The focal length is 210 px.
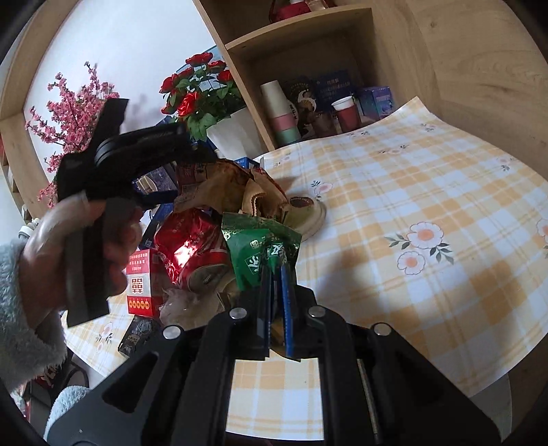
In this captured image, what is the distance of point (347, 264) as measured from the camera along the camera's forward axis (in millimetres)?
189

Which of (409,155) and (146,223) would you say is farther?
(146,223)

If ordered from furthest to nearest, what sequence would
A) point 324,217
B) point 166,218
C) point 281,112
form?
point 281,112, point 324,217, point 166,218

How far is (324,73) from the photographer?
0.67 meters

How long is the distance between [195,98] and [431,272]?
22.94 inches

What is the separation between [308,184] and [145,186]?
843mm

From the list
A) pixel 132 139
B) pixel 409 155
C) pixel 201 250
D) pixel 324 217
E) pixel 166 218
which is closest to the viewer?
pixel 132 139

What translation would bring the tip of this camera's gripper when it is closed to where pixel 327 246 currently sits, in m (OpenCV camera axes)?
(0.055, -0.009, 0.092)

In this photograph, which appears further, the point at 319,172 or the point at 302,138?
the point at 302,138

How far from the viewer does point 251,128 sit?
57.9 centimetres

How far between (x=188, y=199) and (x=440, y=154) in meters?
0.39

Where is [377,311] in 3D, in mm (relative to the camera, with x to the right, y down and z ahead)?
(79, 71, 138)

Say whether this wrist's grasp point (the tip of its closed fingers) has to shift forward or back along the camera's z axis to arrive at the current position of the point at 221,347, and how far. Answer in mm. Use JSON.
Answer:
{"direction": "back", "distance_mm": 73}

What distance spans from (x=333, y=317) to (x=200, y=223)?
0.20 m

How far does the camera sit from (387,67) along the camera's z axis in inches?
16.91

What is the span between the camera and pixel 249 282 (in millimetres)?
121

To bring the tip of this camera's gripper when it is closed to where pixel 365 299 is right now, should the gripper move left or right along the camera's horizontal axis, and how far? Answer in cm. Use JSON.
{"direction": "right", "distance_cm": 7.3}

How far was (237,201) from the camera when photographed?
0.766 ft

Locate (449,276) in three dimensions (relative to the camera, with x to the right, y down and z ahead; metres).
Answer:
(0.144, 0.046, 0.125)

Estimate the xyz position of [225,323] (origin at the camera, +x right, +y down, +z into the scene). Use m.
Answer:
(-0.018, 0.037, 0.068)

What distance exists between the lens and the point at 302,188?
351 millimetres

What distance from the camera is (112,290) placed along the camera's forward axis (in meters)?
0.12

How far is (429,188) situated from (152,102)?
1147 mm

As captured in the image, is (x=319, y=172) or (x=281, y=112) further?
(x=281, y=112)

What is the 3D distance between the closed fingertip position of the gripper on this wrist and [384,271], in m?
0.10

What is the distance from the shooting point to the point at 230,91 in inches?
19.24

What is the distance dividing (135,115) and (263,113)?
2.710 ft
